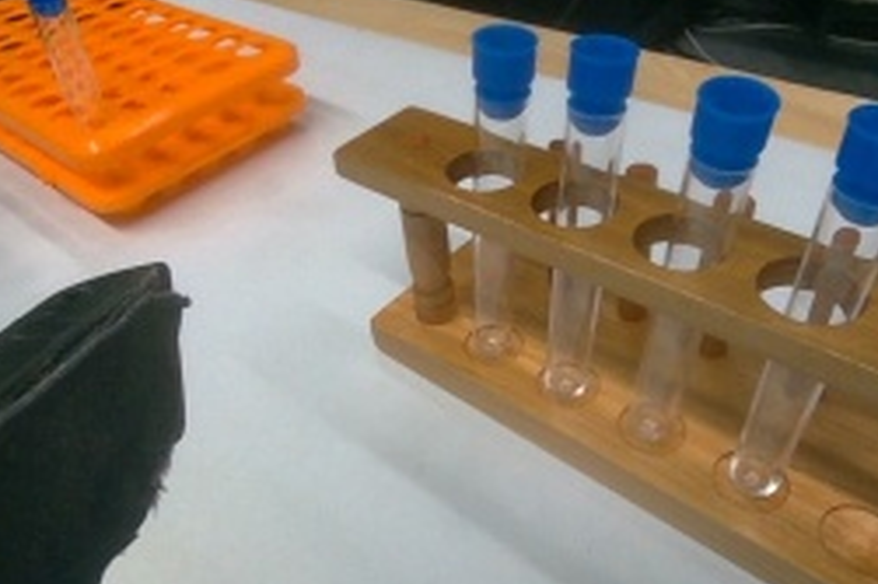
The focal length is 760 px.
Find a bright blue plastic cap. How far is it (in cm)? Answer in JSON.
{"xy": [736, 106], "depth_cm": 15.0}
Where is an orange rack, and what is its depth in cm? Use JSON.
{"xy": [201, 96], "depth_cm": 35.5}
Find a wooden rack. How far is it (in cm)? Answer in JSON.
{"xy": [872, 543], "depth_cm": 19.1}
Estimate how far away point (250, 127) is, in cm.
38.7
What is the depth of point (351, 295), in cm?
30.6
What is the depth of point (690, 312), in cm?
16.8
